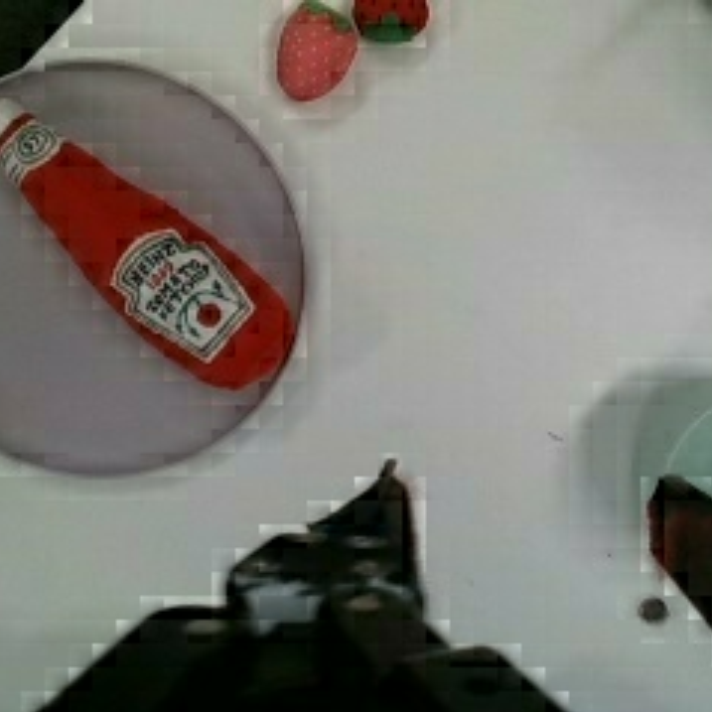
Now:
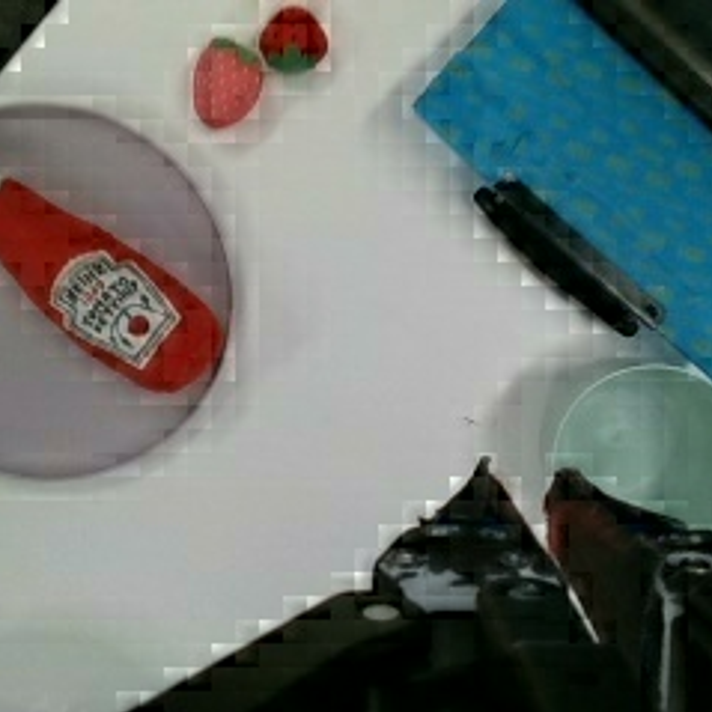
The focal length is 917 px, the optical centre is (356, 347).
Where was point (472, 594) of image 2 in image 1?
on the gripper
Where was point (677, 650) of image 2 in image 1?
on the gripper
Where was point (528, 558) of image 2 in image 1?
on the gripper
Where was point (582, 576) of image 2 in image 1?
on the gripper
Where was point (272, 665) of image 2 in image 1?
on the gripper
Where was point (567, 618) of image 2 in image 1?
on the gripper
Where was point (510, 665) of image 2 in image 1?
on the gripper
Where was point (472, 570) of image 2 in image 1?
on the gripper
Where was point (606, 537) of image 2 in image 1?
on the gripper
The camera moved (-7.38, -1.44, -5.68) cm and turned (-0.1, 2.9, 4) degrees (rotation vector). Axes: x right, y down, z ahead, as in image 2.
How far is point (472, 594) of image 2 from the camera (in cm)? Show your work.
Match in image 1: it moves with the camera, so can't triangulate
Estimated depth ≈ 11.3 cm
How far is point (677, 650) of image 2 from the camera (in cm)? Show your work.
Match in image 1: it moves with the camera, so can't triangulate
Estimated depth ≈ 12.2 cm
